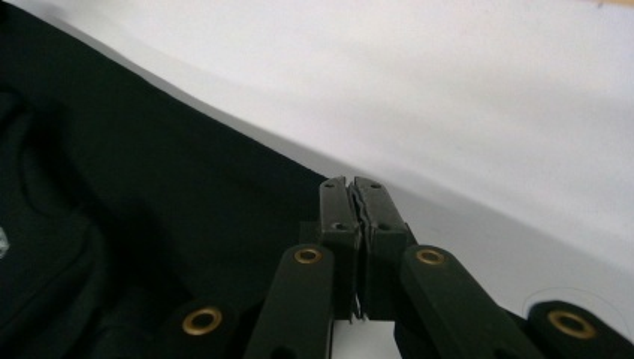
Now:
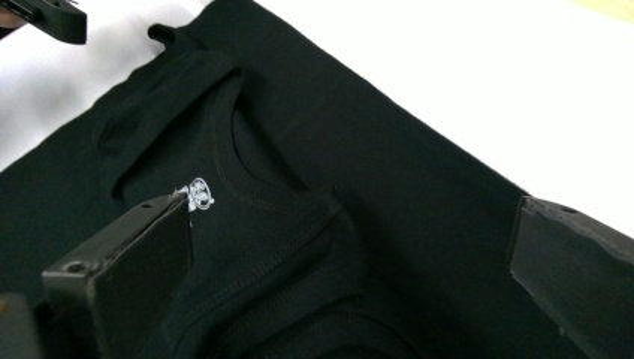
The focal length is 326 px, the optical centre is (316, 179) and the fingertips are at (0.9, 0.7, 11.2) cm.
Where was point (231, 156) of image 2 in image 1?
[16, 197]
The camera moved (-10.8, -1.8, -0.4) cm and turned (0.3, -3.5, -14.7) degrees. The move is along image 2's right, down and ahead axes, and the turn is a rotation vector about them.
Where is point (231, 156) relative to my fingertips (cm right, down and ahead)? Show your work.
Same point in image 1: (16, 197)
Lens distortion: small
With the camera's turn undone = (16, 197) rotated by (-0.3, 3.5, 14.7) degrees = (55, 127)
Shift in x = 55 - 231 = -176 px
Pixels from centre = 55 - 316 = -261 px
Depth = (focal length * move right - pixels from centre * move ahead) / shift = (326 * (-10.8) - (-261) * (-0.4)) / (-176) = (-3520.8 - 104.4) / (-176) = -3625.2 / (-176) = 20.6 cm
Right of the camera = (x - centre x) * depth / focal length = (231 - 316) * 20.6 / 326 = -5.4 cm
Down from the camera = (y - centre y) * depth / focal length = (156 - 179) * 20.6 / 326 = -1.5 cm
Offset = (right, down, depth) - fingertips = (-5.4, -1.5, 20.6) - (0.9, 0.7, 11.2) = (-6.3, -2.2, 9.4) cm
Between the fingers? no
